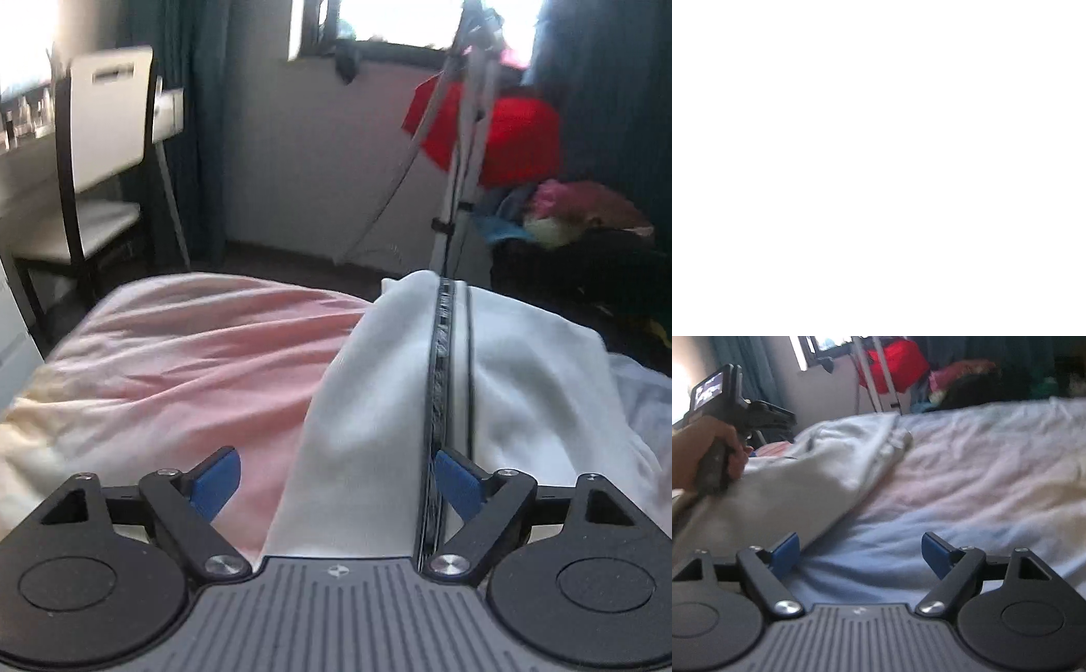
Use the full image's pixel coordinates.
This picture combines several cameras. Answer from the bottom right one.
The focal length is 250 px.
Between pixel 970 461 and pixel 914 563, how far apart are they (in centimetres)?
20.4

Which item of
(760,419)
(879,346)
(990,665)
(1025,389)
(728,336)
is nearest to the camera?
(990,665)

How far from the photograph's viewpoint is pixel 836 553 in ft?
0.884

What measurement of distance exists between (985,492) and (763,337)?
6.639ft

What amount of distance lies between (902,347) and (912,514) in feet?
3.554

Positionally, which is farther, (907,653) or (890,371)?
(890,371)

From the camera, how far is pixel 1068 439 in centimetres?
31.2

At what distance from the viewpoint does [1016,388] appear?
0.828 meters

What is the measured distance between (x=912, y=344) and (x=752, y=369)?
52.11 inches

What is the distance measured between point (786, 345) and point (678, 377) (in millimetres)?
916

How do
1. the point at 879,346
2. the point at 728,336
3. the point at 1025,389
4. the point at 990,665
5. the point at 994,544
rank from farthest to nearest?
1. the point at 728,336
2. the point at 879,346
3. the point at 1025,389
4. the point at 994,544
5. the point at 990,665

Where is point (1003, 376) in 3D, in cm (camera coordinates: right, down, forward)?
(53.5, -51.5, 83.2)

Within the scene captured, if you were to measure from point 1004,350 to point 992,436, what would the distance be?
3.924 feet

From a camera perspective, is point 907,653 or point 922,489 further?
point 922,489

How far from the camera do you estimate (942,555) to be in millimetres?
109

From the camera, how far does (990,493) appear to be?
0.283 metres

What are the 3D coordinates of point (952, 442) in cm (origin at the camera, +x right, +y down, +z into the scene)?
(13.2, -10.7, 41.4)

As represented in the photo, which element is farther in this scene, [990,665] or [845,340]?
[845,340]

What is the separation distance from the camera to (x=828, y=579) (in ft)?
0.782

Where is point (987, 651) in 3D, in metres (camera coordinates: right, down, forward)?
(0.024, 0.032, 0.043)

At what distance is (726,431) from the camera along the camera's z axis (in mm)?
252

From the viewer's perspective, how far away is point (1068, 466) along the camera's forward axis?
0.871 ft

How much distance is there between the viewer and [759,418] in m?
0.300
